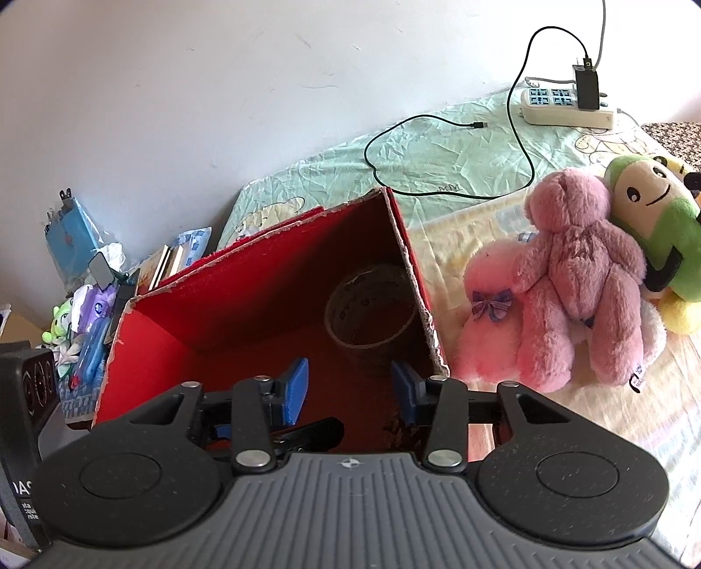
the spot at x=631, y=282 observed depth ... 14.4 centimeters
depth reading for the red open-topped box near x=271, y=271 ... 27.4 centimeters
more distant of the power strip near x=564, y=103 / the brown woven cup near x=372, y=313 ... the power strip
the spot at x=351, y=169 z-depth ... 51.6 centimeters
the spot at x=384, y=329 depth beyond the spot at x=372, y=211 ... 6.1 centimeters
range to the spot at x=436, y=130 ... 49.7 centimeters
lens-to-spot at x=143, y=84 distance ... 44.8 centimeters
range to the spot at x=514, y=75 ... 47.9 centimeters
